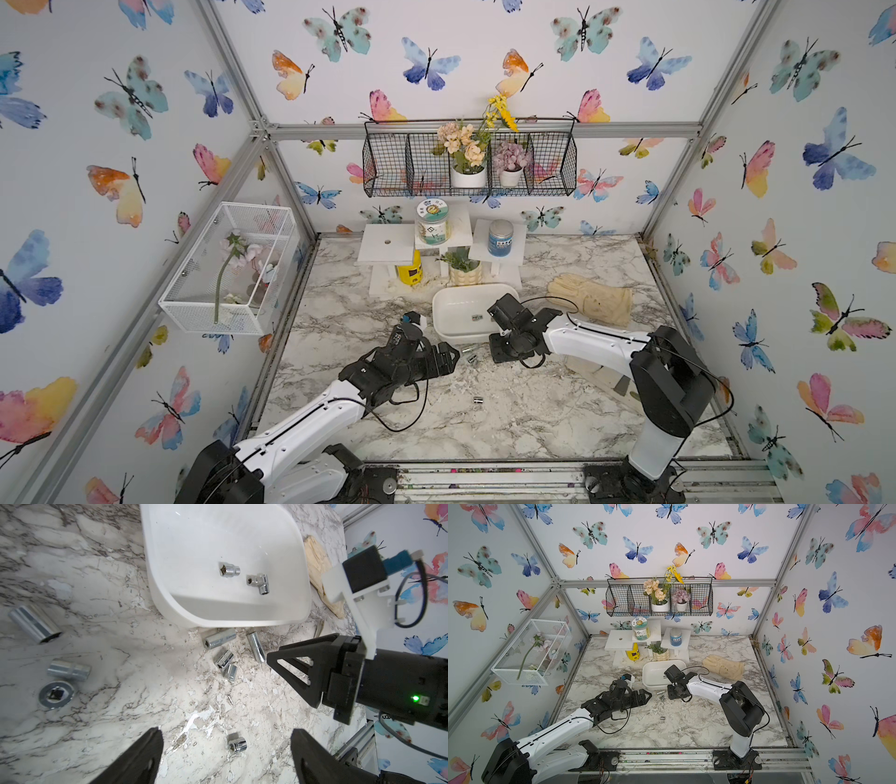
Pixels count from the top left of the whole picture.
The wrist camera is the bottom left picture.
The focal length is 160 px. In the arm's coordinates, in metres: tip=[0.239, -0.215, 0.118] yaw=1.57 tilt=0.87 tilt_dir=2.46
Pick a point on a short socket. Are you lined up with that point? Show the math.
Short socket: at (237, 746)
Where the gripper would land, going straight down: (170, 707)
Error right in the image ≈ 0.090 m
Error up in the image ≈ -0.054 m
Image right, in the arm's axes = (cos(yaw), sin(yaw)) = (cos(1.57), sin(1.57)) = (0.001, 1.000)
Image up, in the arm's axes = (-sin(yaw), cos(yaw)) = (-1.000, 0.001)
Move = error right × image right + error up × image up = 0.090 × (0.001, 1.000) + (-0.054) × (-1.000, 0.001) = (0.054, 0.090) m
Goal = tip + move = (0.239, -0.215) + (0.054, 0.090) = (0.293, -0.125) m
Length of the move = √(0.054² + 0.090²) = 0.105 m
Lined up (within 0.02 m)? 0.105 ≥ 0.02, so no
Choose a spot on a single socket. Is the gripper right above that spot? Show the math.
Single socket: at (229, 570)
Where the gripper would land, going straight down: (170, 707)
Error right in the image ≈ 0.070 m
Error up in the image ≈ 0.178 m
Image right, in the arm's axes = (cos(yaw), sin(yaw)) = (cos(1.57), sin(1.57)) = (0.001, 1.000)
Image up, in the arm's axes = (-sin(yaw), cos(yaw)) = (-1.000, 0.001)
Move = error right × image right + error up × image up = 0.070 × (0.001, 1.000) + 0.178 × (-1.000, 0.001) = (-0.178, 0.070) m
Goal = tip + move = (0.239, -0.215) + (-0.178, 0.070) = (0.061, -0.145) m
Length of the move = √((-0.178)² + 0.070²) = 0.191 m
Lined up (within 0.02 m)? 0.191 ≥ 0.02, so no
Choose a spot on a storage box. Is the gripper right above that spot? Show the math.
Storage box: at (193, 539)
Where the gripper would land, going straight down: (170, 707)
Error right in the image ≈ 0.017 m
Error up in the image ≈ 0.204 m
Image right, in the arm's axes = (cos(yaw), sin(yaw)) = (cos(1.57), sin(1.57)) = (0.001, 1.000)
Image up, in the arm's axes = (-sin(yaw), cos(yaw)) = (-1.000, 0.001)
Move = error right × image right + error up × image up = 0.017 × (0.001, 1.000) + 0.204 × (-1.000, 0.001) = (-0.204, 0.017) m
Goal = tip + move = (0.239, -0.215) + (-0.204, 0.017) = (0.035, -0.198) m
Length of the move = √((-0.204)² + 0.017²) = 0.205 m
Lined up (within 0.02 m)? 0.205 ≥ 0.02, so no
